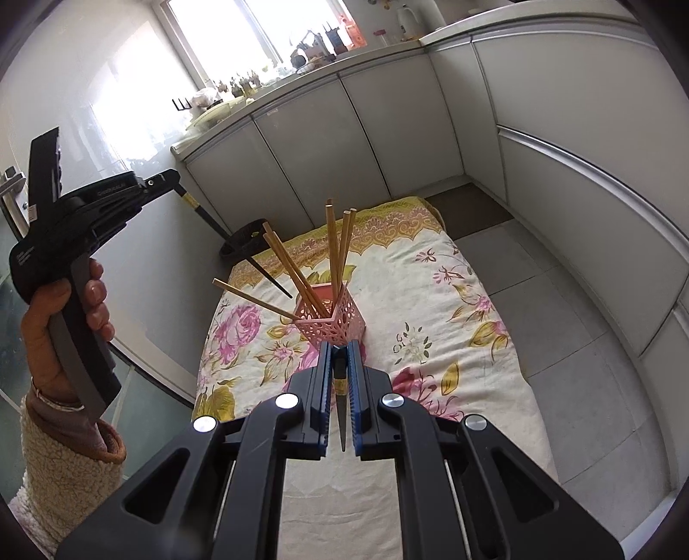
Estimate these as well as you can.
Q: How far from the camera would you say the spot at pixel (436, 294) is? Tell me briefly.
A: The z-distance from the camera to the spot at pixel (436, 294) is 43.3 centimeters.
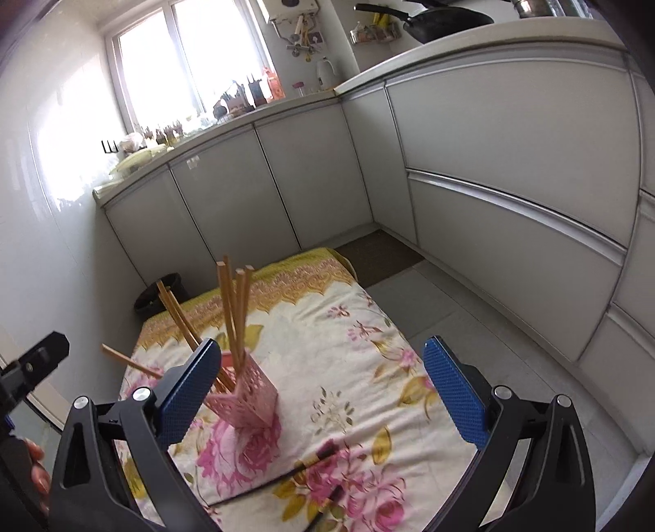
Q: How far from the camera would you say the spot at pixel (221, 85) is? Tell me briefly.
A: The z-distance from the camera to the spot at pixel (221, 85) is 124.2 centimeters.
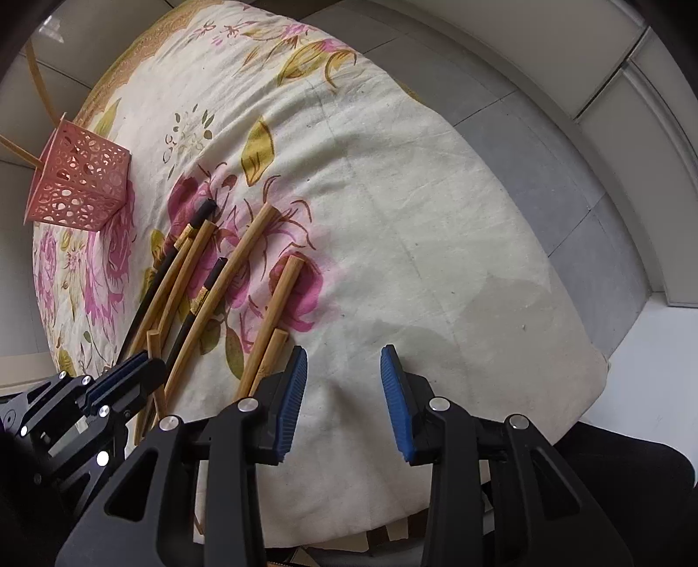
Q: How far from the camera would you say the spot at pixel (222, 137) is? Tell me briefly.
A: The z-distance from the camera to the spot at pixel (222, 137) is 15.2 centimeters.
